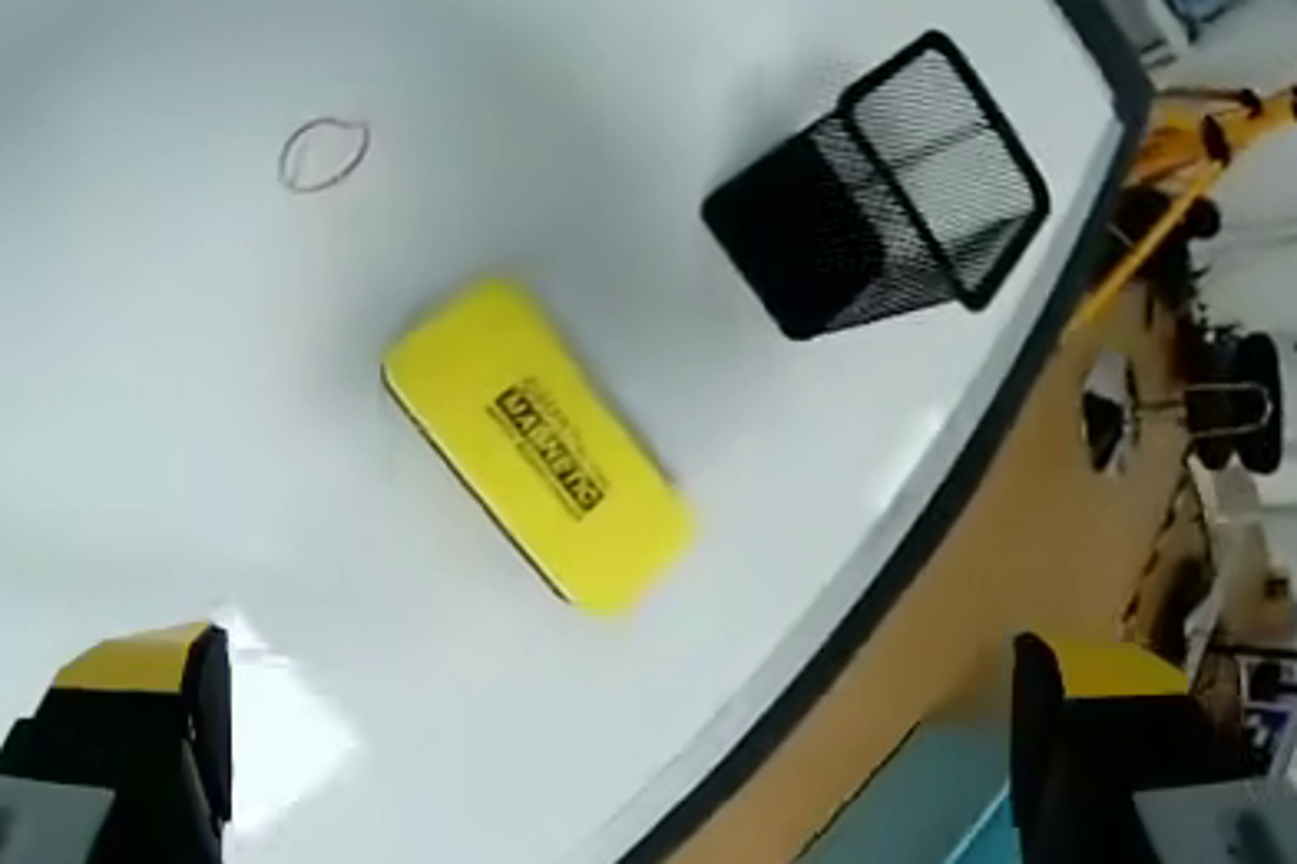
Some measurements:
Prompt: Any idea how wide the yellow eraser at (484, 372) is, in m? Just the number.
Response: 0.048

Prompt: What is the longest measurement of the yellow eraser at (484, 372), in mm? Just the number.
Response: 110

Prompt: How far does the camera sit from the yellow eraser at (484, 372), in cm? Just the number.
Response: 20.8

